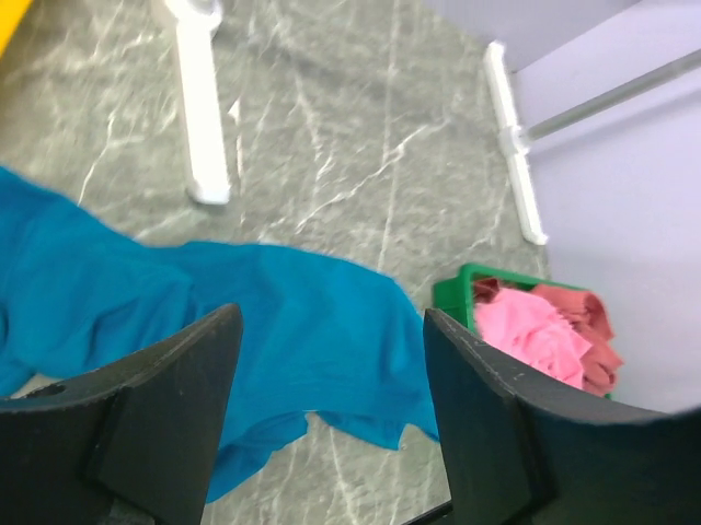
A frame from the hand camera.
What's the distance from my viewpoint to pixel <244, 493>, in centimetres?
Approximately 34.3 centimetres
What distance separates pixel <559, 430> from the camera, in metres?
Approximately 0.054 metres
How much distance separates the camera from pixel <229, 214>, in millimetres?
Approximately 384 millimetres
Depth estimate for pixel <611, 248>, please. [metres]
Approximately 0.722 metres
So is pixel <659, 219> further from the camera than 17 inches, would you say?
Yes
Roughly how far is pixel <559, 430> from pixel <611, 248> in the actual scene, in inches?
Approximately 31.1 inches
